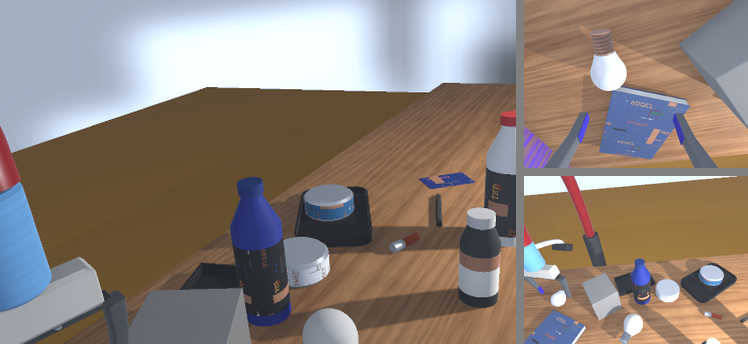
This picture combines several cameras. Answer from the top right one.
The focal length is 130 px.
proximity winner point (666, 72) vs the bulb at (606, 62) ... the bulb at (606, 62)
the bulb at (606, 62) / the book at (639, 122) distance ... 15 centimeters
farther object (point (588, 105) | the box at (740, 59)) ... point (588, 105)
the book at (639, 122) z distance from camera ... 25 centimeters
foreground pick, point (591, 91) vs point (578, 40) ... point (578, 40)
